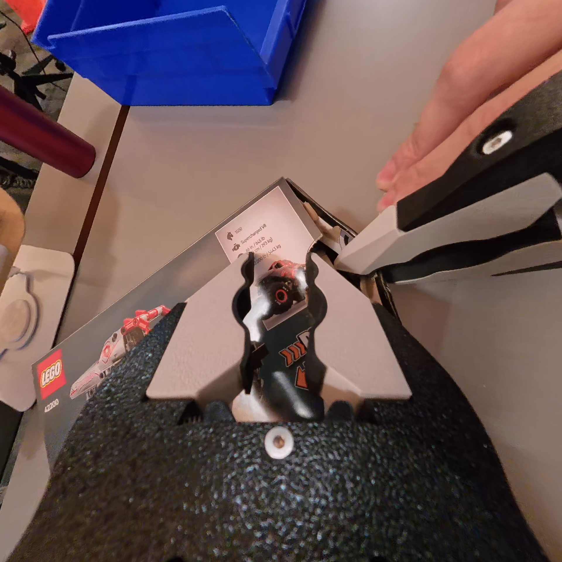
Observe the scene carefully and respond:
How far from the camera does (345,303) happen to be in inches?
3.75

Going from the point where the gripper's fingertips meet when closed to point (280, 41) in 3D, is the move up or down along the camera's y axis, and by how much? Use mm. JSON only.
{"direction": "up", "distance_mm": 225}

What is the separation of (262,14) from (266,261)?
0.365 metres

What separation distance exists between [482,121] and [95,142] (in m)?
0.500

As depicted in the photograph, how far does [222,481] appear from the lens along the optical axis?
45 mm

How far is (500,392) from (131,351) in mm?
237

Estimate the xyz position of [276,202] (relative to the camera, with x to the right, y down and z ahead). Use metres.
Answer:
(-0.003, -0.052, 0.158)

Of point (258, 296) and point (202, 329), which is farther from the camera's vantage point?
point (258, 296)

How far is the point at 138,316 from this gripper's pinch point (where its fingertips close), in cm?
11.8

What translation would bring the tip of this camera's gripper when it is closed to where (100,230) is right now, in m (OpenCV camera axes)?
(-0.261, -0.059, 0.187)

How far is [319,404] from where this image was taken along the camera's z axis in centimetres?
12.8

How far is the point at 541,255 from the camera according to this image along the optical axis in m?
0.099

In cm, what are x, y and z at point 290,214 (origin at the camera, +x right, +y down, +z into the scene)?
(0.6, -4.3, 15.3)

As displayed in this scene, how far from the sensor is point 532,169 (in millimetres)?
61

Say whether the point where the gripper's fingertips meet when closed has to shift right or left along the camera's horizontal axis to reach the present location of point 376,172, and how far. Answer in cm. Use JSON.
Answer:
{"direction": "right", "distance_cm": 9.2}

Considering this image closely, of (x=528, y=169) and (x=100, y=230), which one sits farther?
(x=100, y=230)

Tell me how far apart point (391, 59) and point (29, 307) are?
1.847 feet

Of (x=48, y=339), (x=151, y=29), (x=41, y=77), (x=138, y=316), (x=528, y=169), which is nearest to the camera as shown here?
(x=528, y=169)

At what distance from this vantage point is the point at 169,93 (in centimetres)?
30.9

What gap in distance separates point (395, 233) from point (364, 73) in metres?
0.254

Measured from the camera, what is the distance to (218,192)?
0.284m

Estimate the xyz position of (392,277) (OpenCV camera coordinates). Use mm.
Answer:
(69, -2, 147)

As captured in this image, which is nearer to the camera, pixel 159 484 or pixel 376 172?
pixel 159 484

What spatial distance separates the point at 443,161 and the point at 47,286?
0.487 metres

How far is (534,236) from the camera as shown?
93 mm

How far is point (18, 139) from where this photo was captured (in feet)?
0.981

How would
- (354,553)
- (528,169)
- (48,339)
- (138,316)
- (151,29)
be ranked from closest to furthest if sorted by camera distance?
(354,553) → (528,169) → (138,316) → (151,29) → (48,339)
